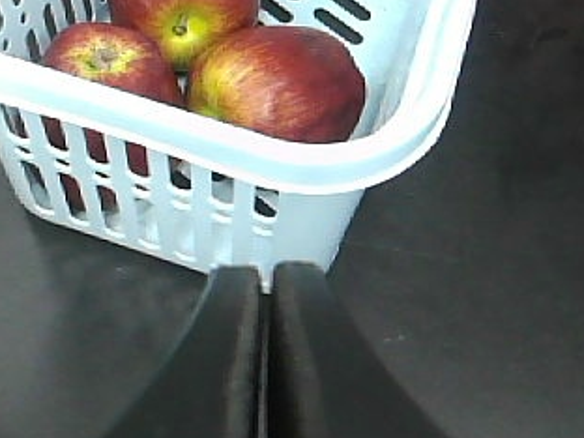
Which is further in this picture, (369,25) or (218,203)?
(369,25)

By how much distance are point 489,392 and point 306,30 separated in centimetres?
16.8

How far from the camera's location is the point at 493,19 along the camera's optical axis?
0.502 meters

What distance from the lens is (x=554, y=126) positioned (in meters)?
0.466

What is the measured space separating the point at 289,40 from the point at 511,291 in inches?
5.77

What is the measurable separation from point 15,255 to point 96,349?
0.056m

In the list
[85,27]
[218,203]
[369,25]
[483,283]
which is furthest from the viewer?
[369,25]

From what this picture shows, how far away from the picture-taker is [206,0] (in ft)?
1.326

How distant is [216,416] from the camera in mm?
83

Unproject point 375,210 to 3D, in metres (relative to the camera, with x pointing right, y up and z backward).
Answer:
(0.038, 0.004, -0.428)

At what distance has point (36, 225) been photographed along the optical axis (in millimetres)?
408

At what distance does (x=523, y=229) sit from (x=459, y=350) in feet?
0.229

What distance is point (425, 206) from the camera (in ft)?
1.419

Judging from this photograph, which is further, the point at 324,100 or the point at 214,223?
the point at 324,100

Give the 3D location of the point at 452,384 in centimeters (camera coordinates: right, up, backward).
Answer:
(6.5, -6.7, -39.3)

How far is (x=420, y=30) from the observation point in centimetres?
30.8

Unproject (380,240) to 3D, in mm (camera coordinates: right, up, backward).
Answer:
(40, -10, -421)

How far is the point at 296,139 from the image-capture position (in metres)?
0.376

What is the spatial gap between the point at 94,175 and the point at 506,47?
0.252m

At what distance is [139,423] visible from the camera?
3.23 inches

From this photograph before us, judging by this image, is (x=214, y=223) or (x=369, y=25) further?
(x=369, y=25)

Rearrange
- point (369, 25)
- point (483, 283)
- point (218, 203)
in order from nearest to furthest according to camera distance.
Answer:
point (218, 203) → point (483, 283) → point (369, 25)

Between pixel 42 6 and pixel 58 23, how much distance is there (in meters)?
0.021
